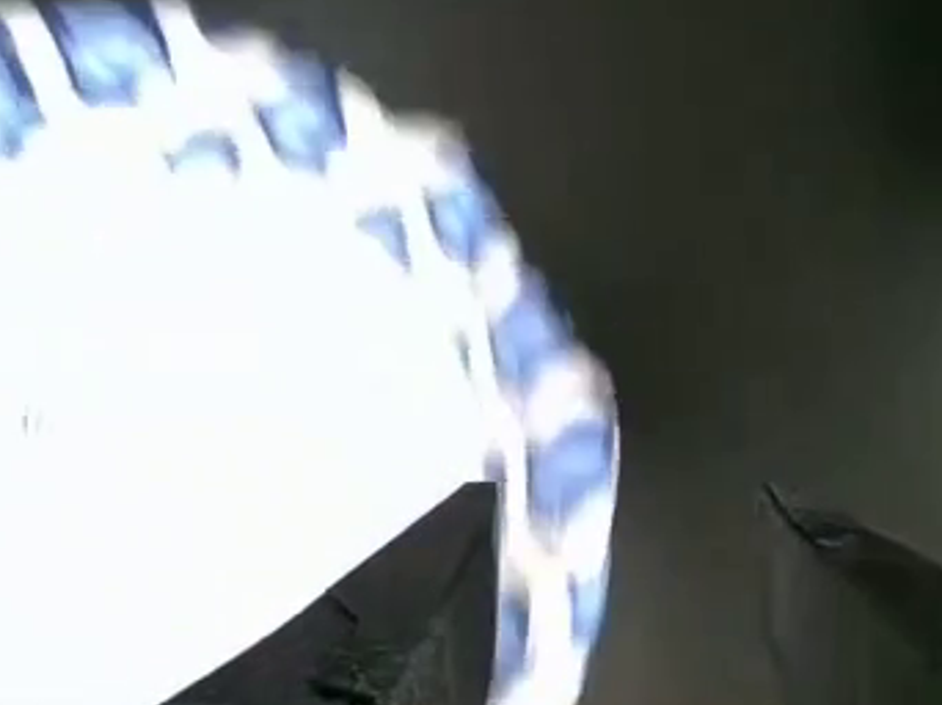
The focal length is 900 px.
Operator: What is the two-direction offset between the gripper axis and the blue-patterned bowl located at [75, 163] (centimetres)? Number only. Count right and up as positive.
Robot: [-10.8, 3.5]
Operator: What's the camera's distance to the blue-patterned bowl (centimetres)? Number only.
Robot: 17.8
